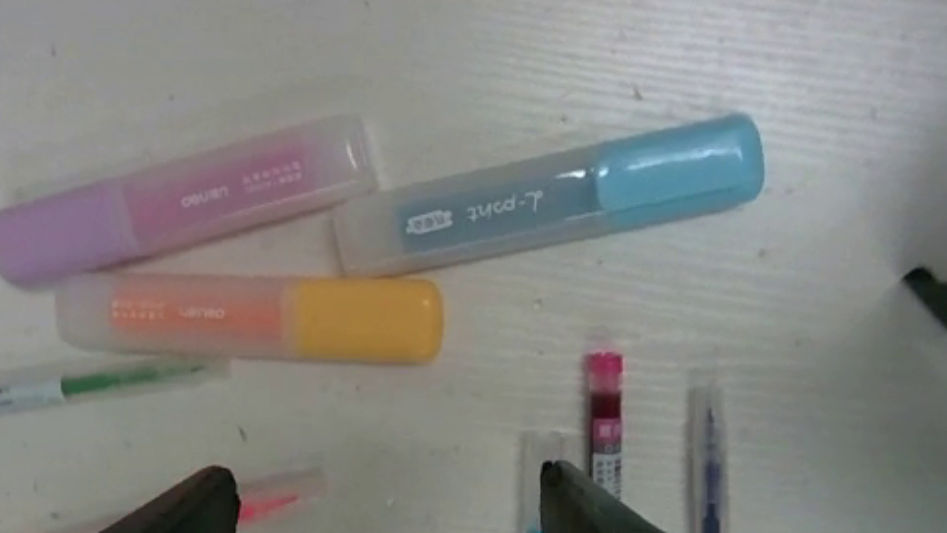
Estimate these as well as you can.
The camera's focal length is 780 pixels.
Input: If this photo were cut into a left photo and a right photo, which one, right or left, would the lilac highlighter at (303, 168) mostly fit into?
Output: Left
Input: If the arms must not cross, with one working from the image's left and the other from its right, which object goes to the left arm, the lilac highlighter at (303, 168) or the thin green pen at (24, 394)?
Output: The thin green pen
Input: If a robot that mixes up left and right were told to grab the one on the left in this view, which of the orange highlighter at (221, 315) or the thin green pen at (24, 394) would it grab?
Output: The orange highlighter
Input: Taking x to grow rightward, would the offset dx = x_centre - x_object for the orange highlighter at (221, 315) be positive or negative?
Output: Positive
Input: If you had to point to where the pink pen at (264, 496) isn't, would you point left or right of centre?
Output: Right
